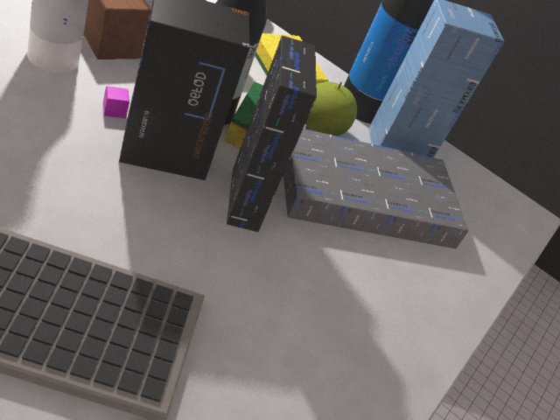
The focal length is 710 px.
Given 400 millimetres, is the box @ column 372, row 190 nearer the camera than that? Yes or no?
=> No.
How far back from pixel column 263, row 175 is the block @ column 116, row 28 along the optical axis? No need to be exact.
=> 160 millimetres.
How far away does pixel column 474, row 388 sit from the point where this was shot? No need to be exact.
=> 1727 millimetres.
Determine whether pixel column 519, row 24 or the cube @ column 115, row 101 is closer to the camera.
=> The cube @ column 115, row 101.
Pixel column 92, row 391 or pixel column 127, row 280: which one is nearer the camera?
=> Pixel column 92, row 391.
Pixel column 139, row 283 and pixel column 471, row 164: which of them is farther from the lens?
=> Pixel column 471, row 164.
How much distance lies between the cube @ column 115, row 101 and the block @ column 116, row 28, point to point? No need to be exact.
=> 117 millimetres.
